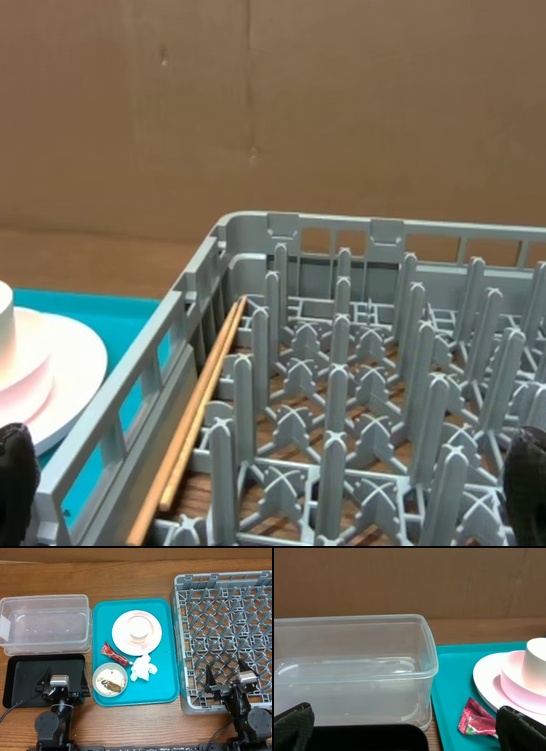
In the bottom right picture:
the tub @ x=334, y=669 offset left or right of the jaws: left 14.5 cm
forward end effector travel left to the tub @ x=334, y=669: 25.9 cm
